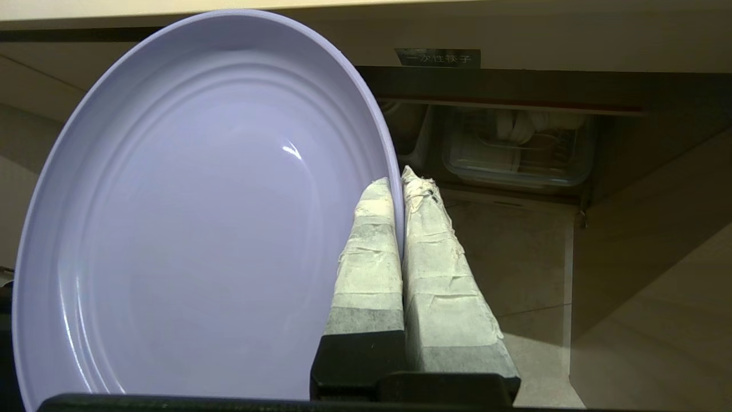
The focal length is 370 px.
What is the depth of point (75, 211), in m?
0.19
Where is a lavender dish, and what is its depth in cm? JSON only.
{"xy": [195, 229], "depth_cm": 17.9}
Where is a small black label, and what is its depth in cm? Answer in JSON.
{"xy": [437, 58], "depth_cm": 27.7}
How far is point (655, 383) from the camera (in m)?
0.46
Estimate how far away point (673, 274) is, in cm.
42.0
